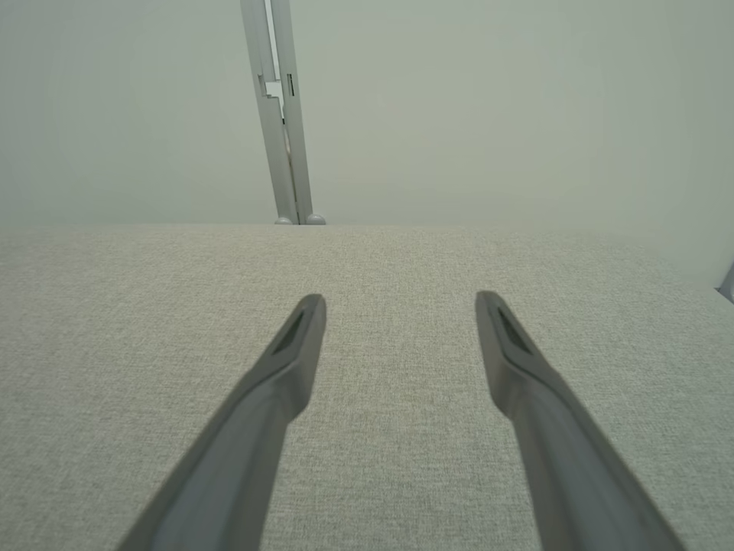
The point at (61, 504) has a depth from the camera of 0.183 m.
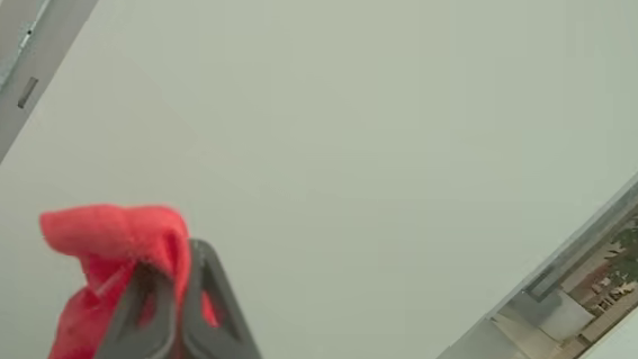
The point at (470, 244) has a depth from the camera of 1.019 m.
